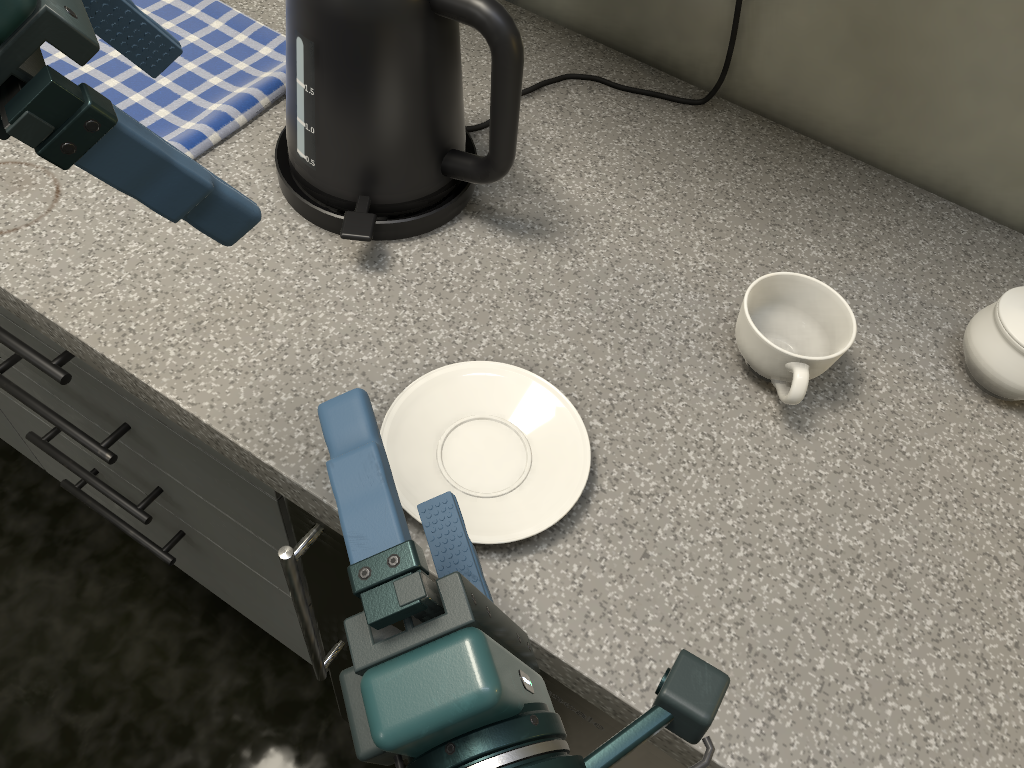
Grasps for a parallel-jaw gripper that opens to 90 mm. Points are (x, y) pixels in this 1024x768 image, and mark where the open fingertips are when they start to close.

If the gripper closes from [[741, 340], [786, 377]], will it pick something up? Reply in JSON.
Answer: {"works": false, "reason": "too_narrow"}

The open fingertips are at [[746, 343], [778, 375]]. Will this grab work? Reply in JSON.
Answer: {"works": false, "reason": "too_narrow"}

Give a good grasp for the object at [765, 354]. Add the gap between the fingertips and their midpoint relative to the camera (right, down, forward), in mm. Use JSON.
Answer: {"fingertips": [[721, 321], [808, 398]], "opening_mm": 90, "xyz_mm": [195, -20, 628]}

